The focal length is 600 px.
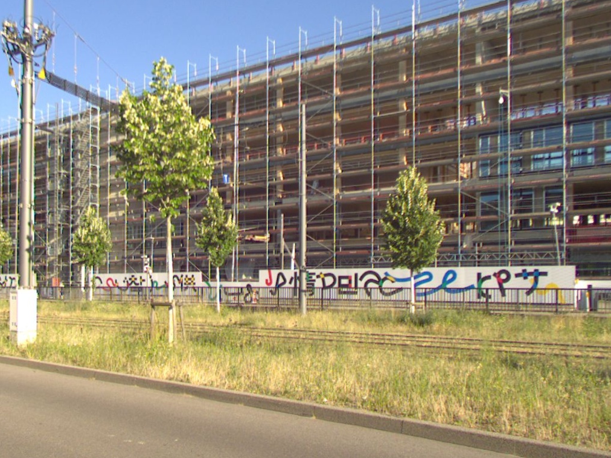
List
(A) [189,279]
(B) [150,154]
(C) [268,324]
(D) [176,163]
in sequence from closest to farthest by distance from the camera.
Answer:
(D) [176,163]
(B) [150,154]
(C) [268,324]
(A) [189,279]

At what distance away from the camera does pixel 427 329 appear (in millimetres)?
21185

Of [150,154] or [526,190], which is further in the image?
[526,190]

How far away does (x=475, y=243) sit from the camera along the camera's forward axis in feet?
148

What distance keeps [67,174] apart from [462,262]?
140ft

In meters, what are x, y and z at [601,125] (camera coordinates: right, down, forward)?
(17.97, -6.08, 42.16)

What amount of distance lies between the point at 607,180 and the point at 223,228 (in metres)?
24.8

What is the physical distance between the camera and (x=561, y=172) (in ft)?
141

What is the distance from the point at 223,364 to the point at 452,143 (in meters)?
40.3

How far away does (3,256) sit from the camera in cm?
4003

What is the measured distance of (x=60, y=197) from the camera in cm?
6715

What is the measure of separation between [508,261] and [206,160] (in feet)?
116

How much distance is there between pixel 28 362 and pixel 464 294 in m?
31.5

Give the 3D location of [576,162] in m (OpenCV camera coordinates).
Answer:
(16.13, -3.83, 40.96)

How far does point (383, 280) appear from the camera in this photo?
40438 millimetres

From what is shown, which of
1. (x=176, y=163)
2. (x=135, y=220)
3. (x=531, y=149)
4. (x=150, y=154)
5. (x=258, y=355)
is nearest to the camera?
(x=258, y=355)

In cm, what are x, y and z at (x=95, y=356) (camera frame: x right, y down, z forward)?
(-336, 199, 915)

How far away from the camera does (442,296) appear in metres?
38.5

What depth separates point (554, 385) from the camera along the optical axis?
9.09 meters

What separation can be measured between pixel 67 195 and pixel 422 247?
50.9 metres

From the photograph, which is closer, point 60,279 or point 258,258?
point 258,258

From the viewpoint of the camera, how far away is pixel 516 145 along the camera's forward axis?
44808 mm

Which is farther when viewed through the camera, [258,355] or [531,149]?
[531,149]
